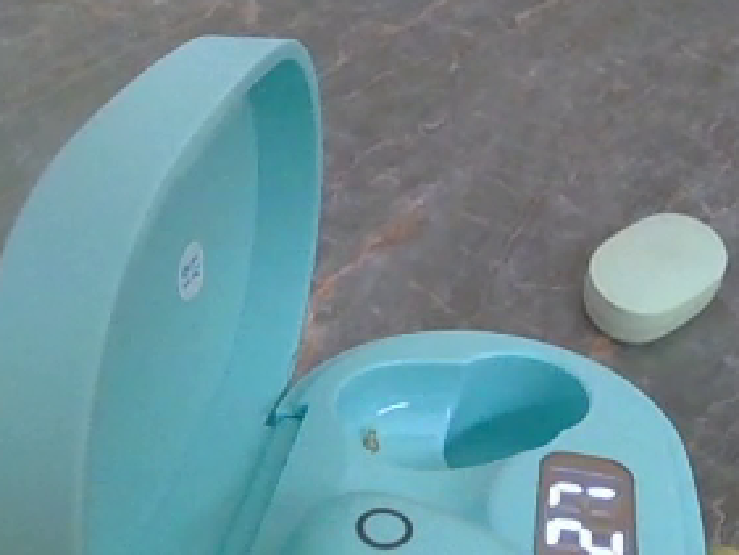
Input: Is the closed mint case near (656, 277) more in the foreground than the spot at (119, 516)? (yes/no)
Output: No
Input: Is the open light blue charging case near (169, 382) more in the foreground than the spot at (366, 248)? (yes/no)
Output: Yes
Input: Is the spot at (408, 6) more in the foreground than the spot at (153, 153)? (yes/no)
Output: No
